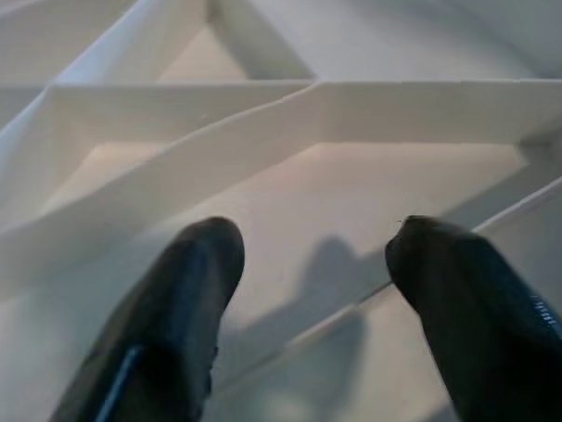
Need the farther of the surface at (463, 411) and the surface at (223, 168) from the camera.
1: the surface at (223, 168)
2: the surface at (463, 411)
1: the surface at (223, 168)

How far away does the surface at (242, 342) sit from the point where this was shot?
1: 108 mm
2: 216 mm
1: 108 mm

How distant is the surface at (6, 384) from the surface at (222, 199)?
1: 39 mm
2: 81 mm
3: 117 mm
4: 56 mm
2: 81 mm

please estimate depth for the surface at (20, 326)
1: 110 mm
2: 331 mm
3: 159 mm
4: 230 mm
1: 110 mm

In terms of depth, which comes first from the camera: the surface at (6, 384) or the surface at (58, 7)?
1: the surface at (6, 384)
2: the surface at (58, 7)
1: the surface at (6, 384)

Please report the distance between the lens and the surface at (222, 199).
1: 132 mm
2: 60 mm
1: 132 mm

